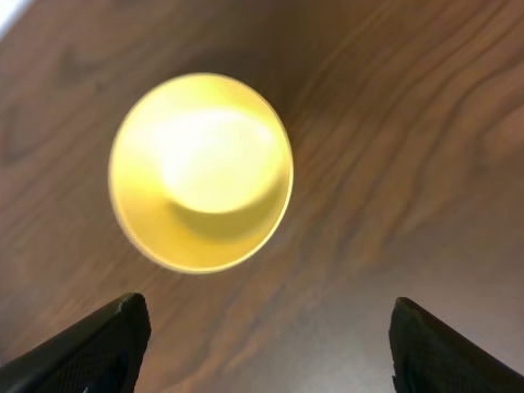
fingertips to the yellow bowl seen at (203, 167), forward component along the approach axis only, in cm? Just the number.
16.8

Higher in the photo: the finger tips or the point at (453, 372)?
the finger tips

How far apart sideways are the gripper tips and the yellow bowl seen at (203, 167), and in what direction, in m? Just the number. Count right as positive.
-0.045

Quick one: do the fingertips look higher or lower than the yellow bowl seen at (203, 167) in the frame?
lower

